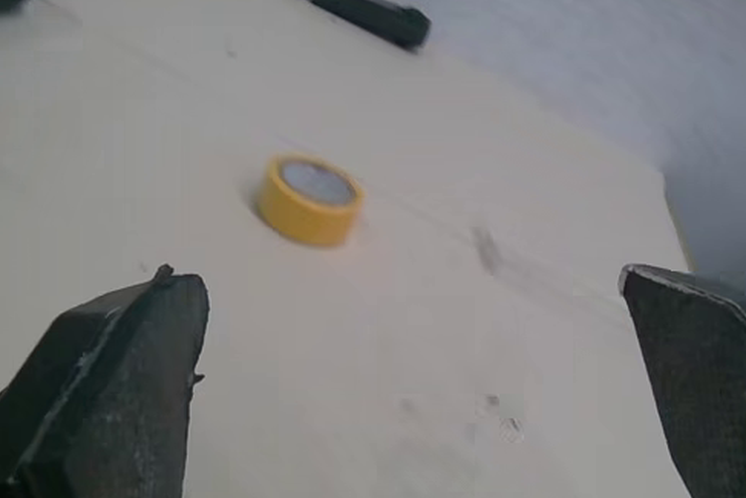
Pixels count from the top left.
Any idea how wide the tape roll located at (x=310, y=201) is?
4.3 cm
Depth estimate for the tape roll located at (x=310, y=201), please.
26.2 cm
